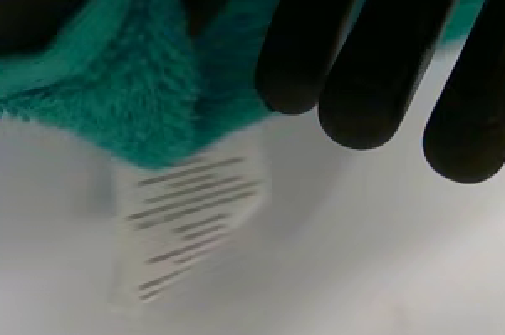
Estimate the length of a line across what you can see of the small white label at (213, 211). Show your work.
Real size ≈ 4.2 cm
Edges: (116, 237), (267, 198)
Size in the image = √((267 − 116)² + (237 − 198)²) = 156 px
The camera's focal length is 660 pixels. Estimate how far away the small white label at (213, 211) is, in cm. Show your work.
Distance = focal length × real size ÷ size in the image = 660 × 4.2 ÷ 156 = 17.8 cm
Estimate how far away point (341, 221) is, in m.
0.19
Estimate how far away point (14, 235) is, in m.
0.17
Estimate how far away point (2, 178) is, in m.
0.17
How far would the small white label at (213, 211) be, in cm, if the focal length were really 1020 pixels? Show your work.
Distance = focal length × real size ÷ size in the image = 1020 × 4.2 ÷ 156 = 27.5 cm
